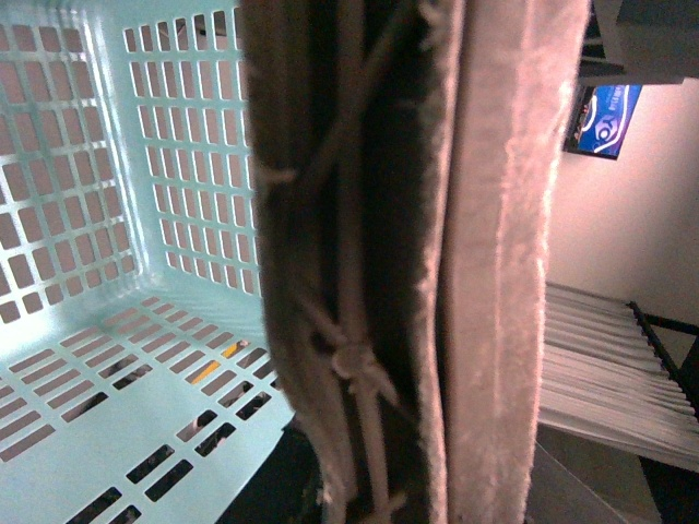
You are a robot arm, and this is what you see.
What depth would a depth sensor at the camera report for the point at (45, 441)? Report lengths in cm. 22.6
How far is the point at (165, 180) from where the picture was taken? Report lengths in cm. 31.0
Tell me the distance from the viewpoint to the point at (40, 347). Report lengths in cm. 28.4
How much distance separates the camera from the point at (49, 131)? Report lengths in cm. 26.6
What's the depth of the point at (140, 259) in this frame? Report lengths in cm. 33.2
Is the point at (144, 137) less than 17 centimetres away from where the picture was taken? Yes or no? no
